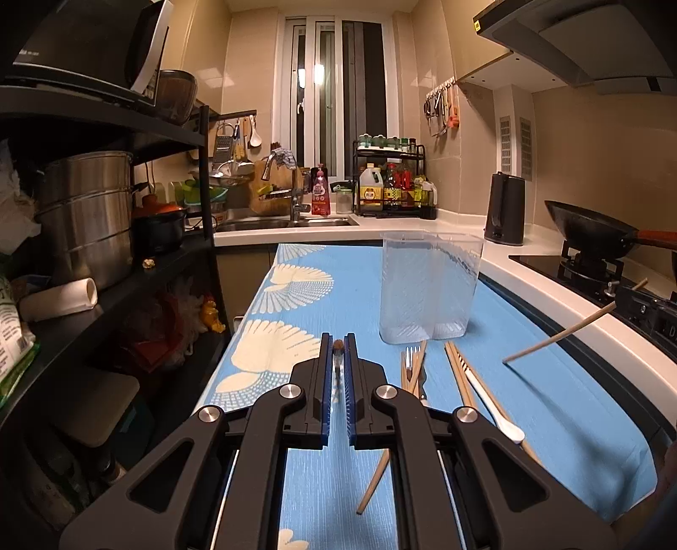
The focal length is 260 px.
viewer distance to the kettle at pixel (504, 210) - 72 centimetres
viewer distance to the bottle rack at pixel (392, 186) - 131 centimetres
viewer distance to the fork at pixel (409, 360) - 32 centimetres
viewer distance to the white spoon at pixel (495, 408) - 22 centimetres
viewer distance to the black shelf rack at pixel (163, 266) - 56 centimetres
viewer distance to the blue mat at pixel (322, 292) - 53 centimetres
